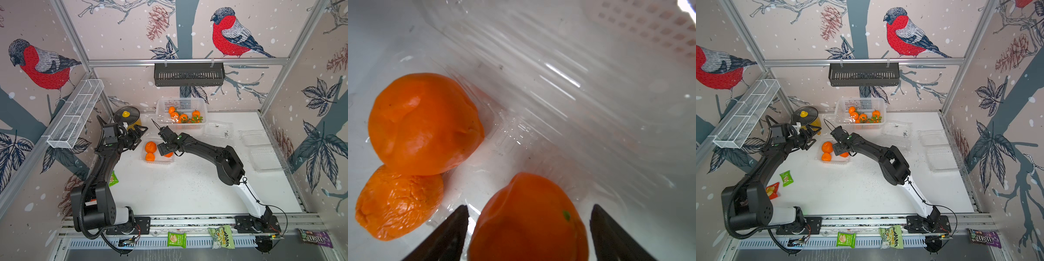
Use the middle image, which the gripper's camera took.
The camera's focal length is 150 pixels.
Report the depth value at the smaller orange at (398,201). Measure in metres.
About 0.115 m.
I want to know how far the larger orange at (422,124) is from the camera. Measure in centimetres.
It's roughly 9.2 cm from the lens.
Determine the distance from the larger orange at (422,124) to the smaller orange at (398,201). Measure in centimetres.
It's about 6.6 cm.
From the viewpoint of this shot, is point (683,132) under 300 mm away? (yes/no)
Yes
